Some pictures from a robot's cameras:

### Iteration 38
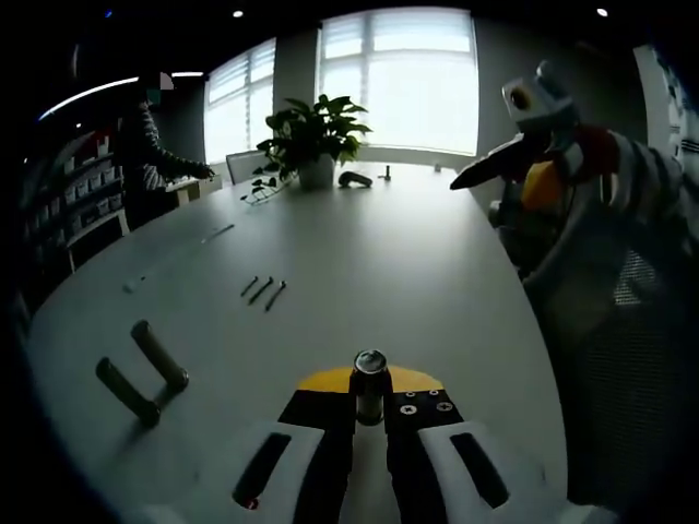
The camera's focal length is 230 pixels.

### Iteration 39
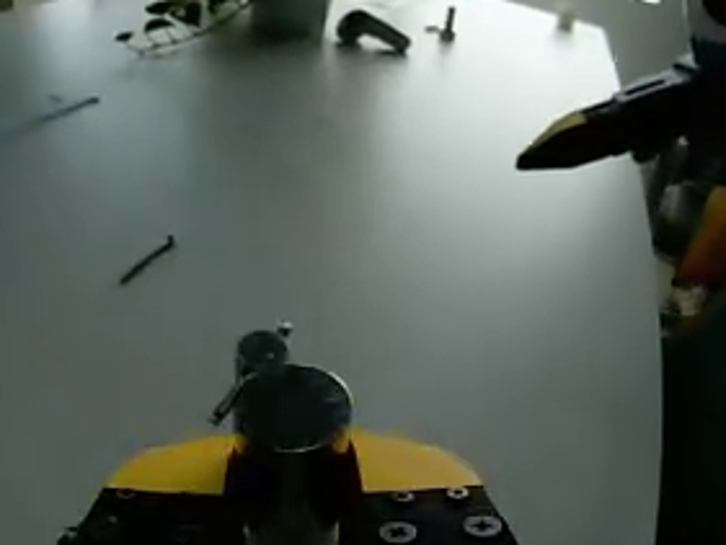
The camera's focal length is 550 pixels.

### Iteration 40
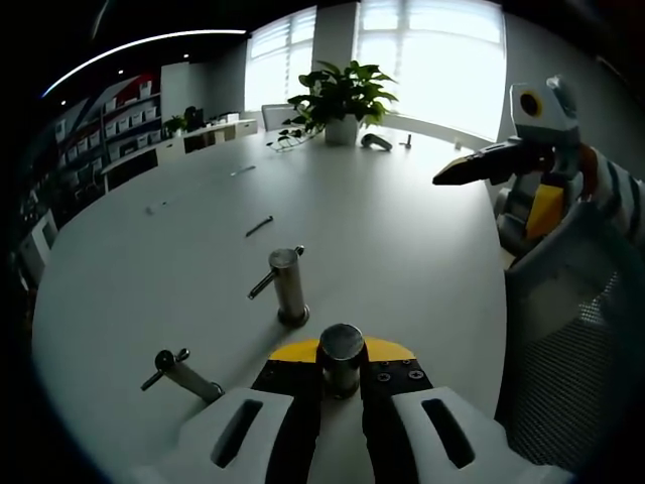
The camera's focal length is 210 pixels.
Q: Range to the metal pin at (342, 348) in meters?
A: 0.088 m.
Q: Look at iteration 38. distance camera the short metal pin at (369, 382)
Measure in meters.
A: 0.097 m.
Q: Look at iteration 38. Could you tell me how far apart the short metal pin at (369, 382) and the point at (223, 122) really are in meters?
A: 4.202 m.
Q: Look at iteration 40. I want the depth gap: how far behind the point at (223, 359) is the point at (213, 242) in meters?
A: 0.112 m.
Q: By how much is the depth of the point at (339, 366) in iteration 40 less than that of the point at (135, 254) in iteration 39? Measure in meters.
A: 0.236 m.
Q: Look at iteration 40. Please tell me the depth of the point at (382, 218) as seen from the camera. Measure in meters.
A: 0.313 m.
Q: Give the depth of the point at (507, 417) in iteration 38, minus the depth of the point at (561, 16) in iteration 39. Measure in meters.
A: -1.326 m.
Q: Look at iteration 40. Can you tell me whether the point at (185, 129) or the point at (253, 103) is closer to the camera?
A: The point at (185, 129).
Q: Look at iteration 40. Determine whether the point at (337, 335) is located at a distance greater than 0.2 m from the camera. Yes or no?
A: No.
